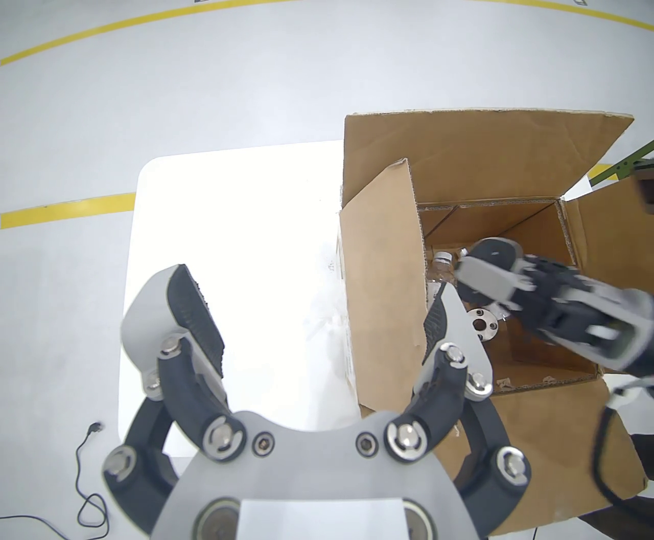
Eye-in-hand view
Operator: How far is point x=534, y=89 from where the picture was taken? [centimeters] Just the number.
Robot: 130.1
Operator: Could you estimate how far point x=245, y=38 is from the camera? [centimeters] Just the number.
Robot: 140.8
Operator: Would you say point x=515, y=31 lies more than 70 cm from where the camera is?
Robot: yes
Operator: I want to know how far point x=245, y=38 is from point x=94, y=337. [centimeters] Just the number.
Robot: 185.4
